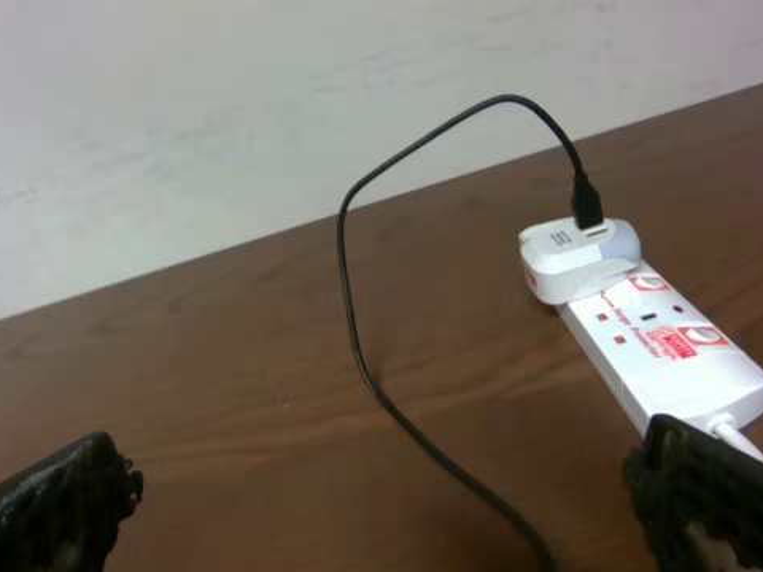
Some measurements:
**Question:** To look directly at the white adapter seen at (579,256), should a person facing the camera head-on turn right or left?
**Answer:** Left.

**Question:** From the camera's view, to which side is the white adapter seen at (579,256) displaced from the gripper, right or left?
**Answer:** Right.

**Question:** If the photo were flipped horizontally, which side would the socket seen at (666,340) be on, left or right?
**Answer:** Left.

